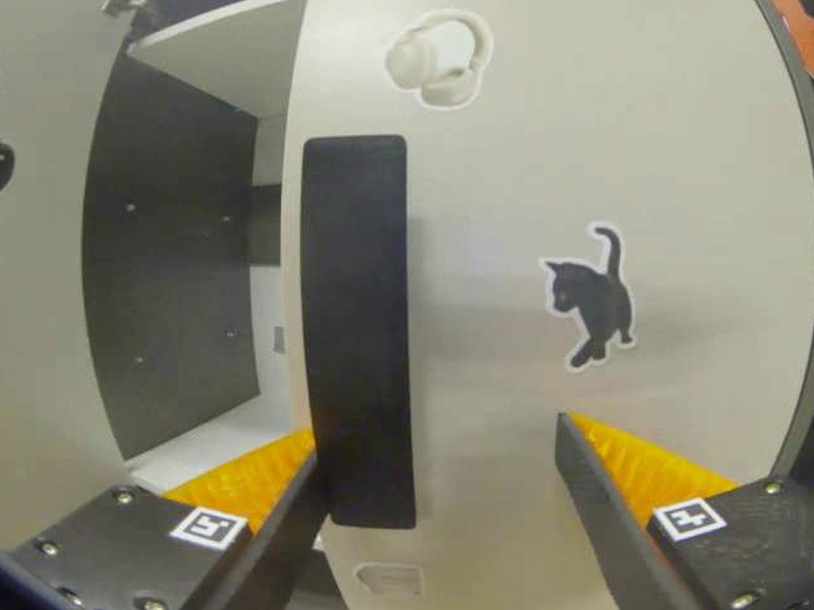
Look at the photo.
> is the long black vertical handle thinner than 0.08 m across
Yes
> Of the long black vertical handle and the white shelf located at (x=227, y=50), which sits deeper in the scene? Use a full sentence.
In this photo, of the long black vertical handle and the white shelf, the more distant one is the white shelf.
